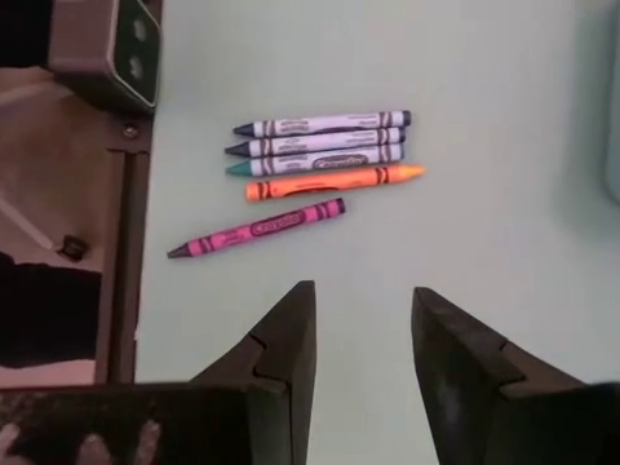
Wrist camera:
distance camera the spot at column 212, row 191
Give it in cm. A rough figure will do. 22 centimetres.
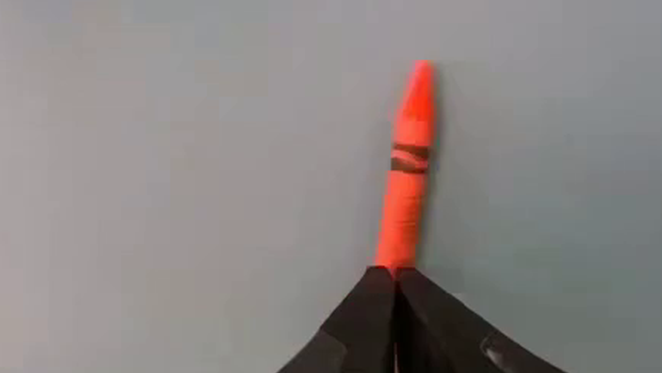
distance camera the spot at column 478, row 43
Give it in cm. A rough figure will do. 11 centimetres.
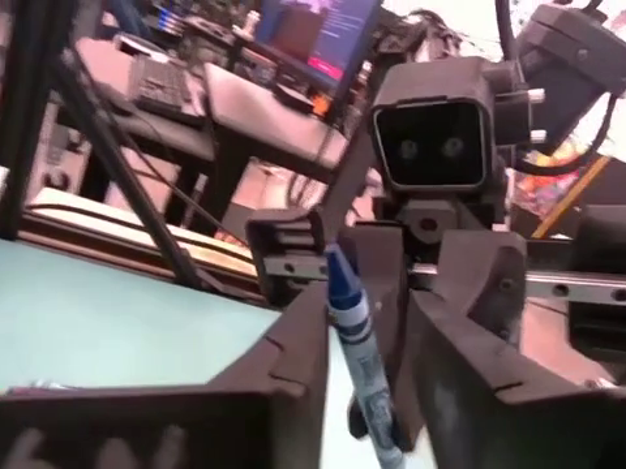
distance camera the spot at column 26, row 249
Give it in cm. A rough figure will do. 51 centimetres.
